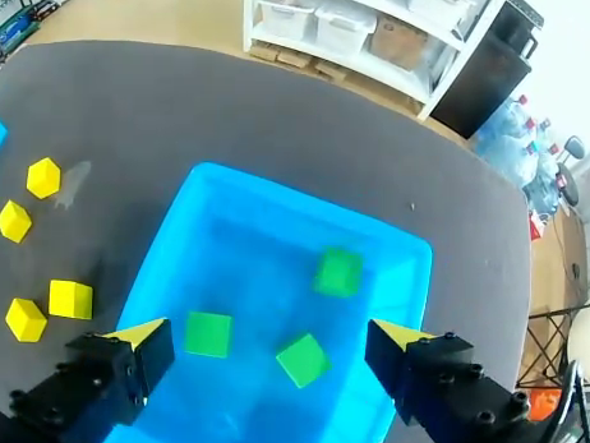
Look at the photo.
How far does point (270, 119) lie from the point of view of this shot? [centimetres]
27.5 cm.
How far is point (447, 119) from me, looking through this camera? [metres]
1.315 m, roughly.
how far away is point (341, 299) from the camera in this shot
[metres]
Somewhere near 0.209 m.
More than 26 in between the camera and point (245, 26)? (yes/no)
Yes
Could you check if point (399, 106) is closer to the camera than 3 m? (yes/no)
Yes
